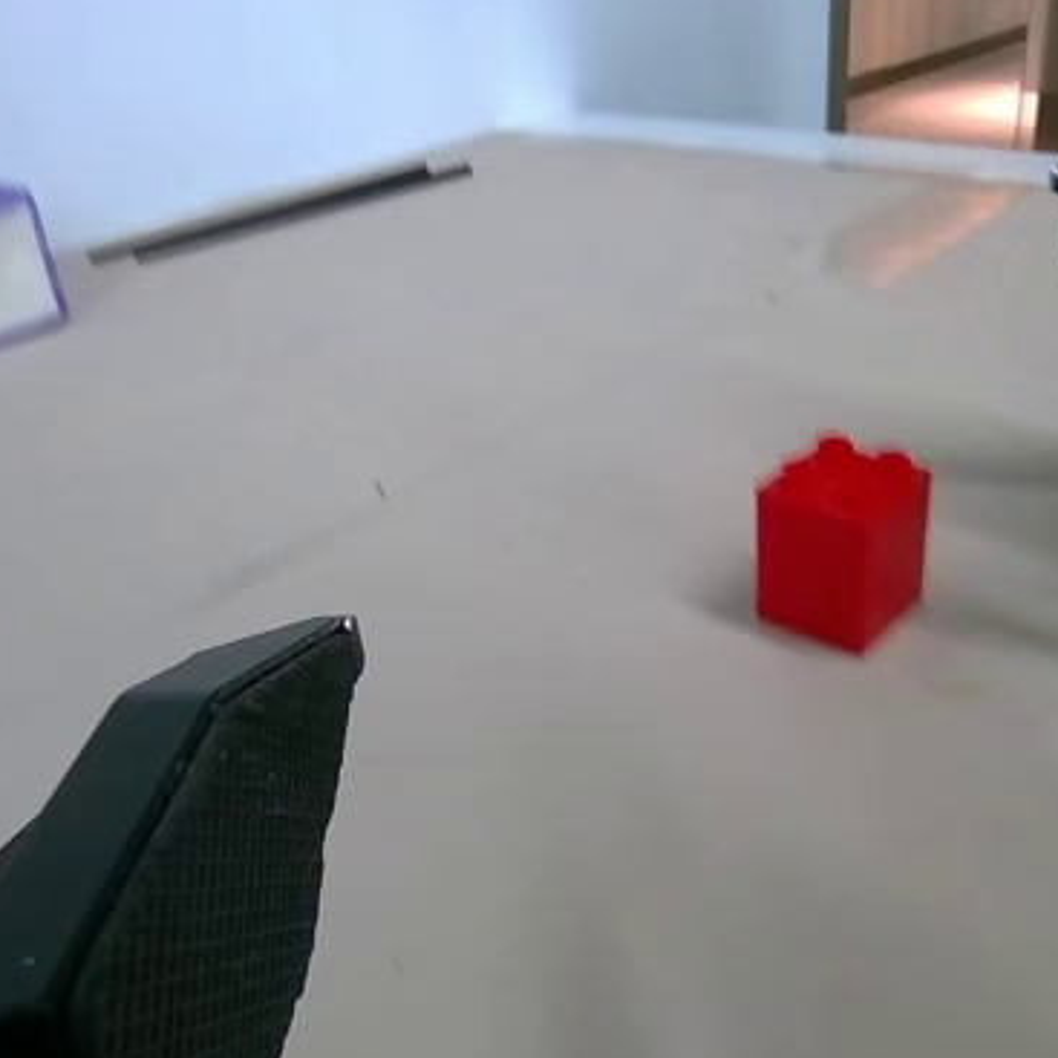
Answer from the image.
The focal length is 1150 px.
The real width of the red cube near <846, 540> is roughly 1.6 inches.
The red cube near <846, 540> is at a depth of 9.7 inches.
